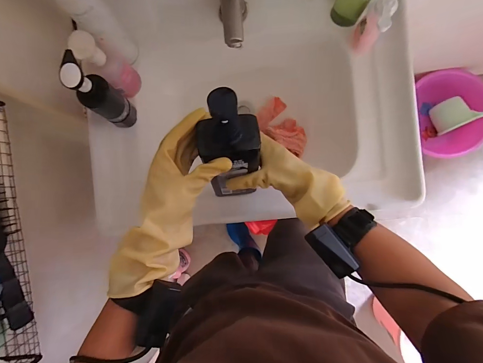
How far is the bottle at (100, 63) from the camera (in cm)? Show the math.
Edge pixels: (69, 36), (140, 88)
Physical size ≈ 15.1 cm
Size in pixels = √((140 − 69)² + (88 − 36)²) = 88 px
Focal length ≈ 260 px
Depth = focal length × physical size / size in pixels = 260 × 15.1 / 88 = 44.6 cm
